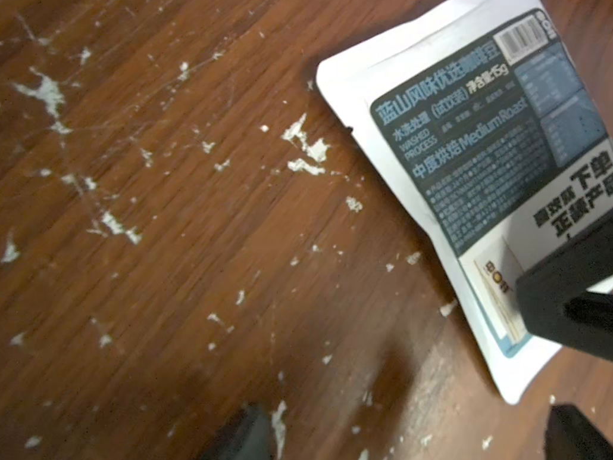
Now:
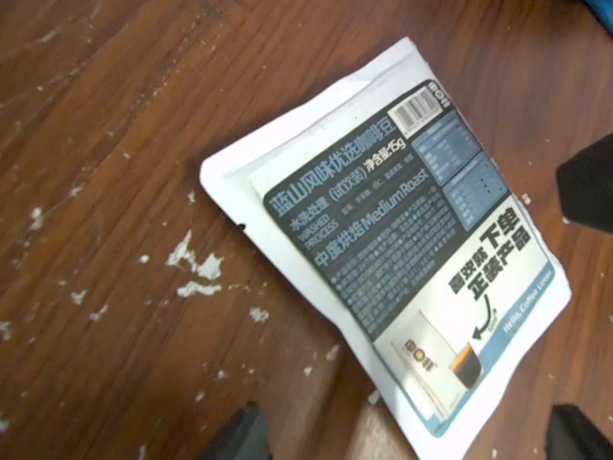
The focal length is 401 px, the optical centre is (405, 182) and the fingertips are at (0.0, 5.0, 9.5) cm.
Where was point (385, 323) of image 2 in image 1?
[471, 242]
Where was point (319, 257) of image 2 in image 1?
[417, 169]
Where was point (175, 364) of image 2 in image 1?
[278, 227]
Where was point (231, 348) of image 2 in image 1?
[326, 227]
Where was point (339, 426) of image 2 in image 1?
[412, 327]
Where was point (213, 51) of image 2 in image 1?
out of view
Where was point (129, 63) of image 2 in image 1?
out of view
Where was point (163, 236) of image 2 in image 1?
[282, 113]
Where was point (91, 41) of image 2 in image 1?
out of view
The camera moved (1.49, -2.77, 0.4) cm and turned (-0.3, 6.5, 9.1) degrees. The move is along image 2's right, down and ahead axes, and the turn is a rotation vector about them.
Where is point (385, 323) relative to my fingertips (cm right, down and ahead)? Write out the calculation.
In image 1: (471, 242)
Lens distortion: small
Without the rotation = (471, 242) rotated by (0.3, -6.5, -9.1) degrees = (433, 232)
Parallax in y = 232 - 323 = -91 px
Pixels from centre = 232 - 182 = 50 px
Depth = (focal length * move down - pixels from centre * move ahead) / parallax = (401 * (-2.77) - 50 * 0.4) / (-91) = (-1110.77 - 20) / (-91) = -1130.77 / (-91) = 12.4 cm
Right of the camera: about -0.6 cm
Down from the camera: about 4.0 cm
Offset = (right, down, depth) - fingertips = (-0.6, 4.0, 12.4) - (0.0, 5.0, 9.5) = (-0.6, -1.0, 2.9) cm
Between the fingers? no
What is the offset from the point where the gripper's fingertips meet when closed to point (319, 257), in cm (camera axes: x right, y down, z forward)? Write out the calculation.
In image 1: (417, 169)
Lens distortion: small
Without the rotation = (417, 169) rotated by (0.3, -6.5, -9.1) degrees = (369, 169)
Parallax in y = 169 - 257 = -88 px
Pixels from centre = 169 - 182 = -13 px
Depth = (focal length * move down - pixels from centre * move ahead) / parallax = (401 * (-2.77) - (-13) * 0.4) / (-88) = (-1110.77 - (-5.2)) / (-88) = -1105.57 / (-88) = 12.6 cm
Right of the camera = (x - centre x) * depth / focal length = (319 - 405) * 12.6 / 401 = -2.7 cm
Down from the camera = (y - centre y) * depth / focal length = (257 - 182) * 12.6 / 401 = 2.4 cm
Offset = (right, down, depth) - fingertips = (-2.7, 2.4, 12.6) - (0.0, 5.0, 9.5) = (-2.7, -2.6, 3.1) cm
Between the fingers? no
